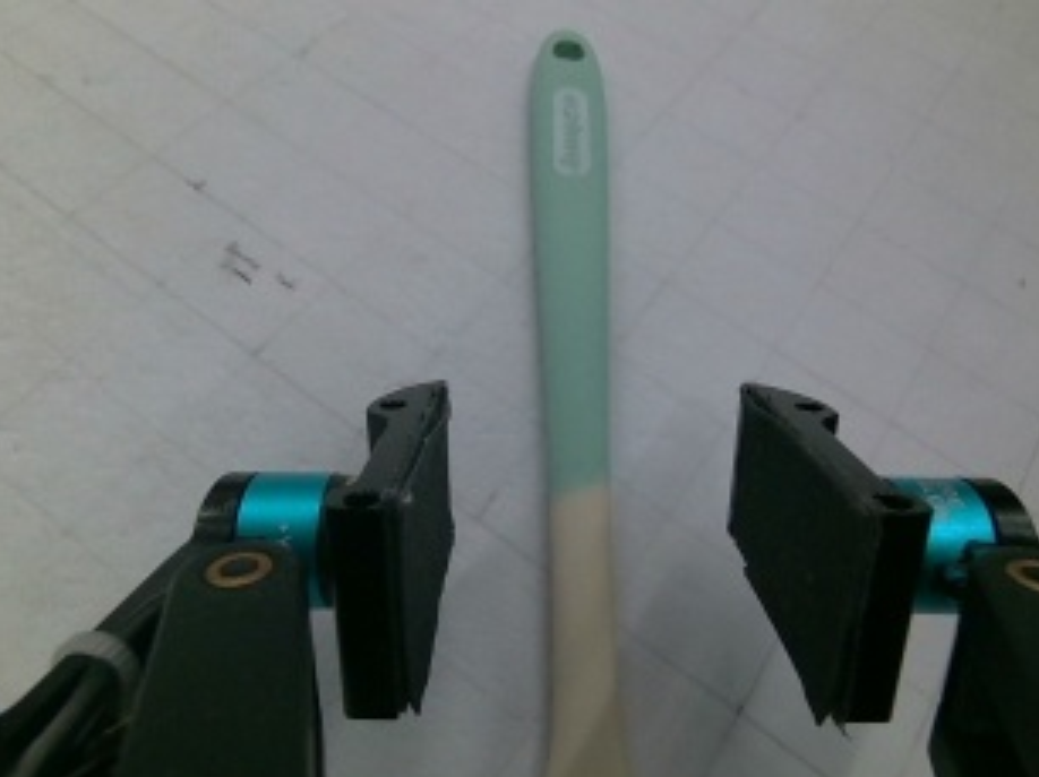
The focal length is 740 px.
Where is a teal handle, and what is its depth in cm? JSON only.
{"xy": [568, 113], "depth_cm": 15.1}
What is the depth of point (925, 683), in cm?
10.1
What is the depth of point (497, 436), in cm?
12.5
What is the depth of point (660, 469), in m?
0.124
